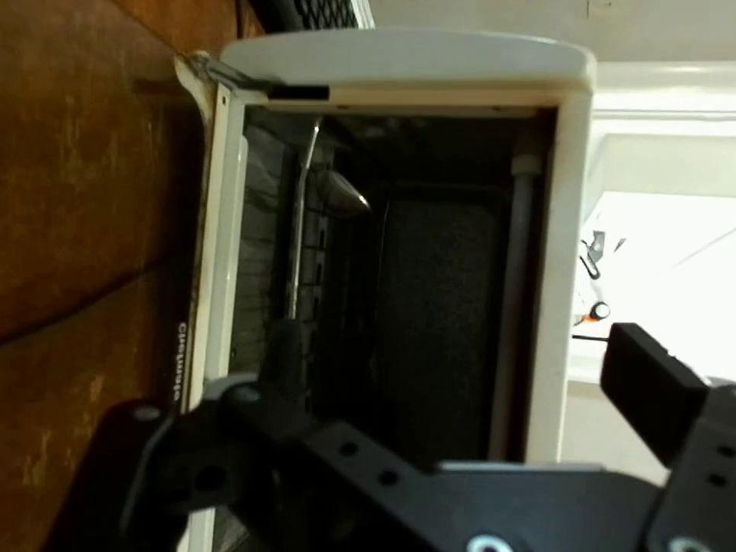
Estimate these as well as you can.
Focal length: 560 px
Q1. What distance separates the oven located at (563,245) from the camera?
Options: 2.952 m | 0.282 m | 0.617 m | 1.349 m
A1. 0.282 m

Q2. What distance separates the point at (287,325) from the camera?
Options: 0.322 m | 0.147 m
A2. 0.147 m

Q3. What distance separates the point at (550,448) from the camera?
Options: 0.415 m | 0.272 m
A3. 0.272 m

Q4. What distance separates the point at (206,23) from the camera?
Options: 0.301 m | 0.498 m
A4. 0.301 m

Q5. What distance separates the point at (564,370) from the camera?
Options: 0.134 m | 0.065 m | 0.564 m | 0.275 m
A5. 0.275 m

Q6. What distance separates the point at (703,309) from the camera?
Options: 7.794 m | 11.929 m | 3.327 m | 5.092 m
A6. 3.327 m

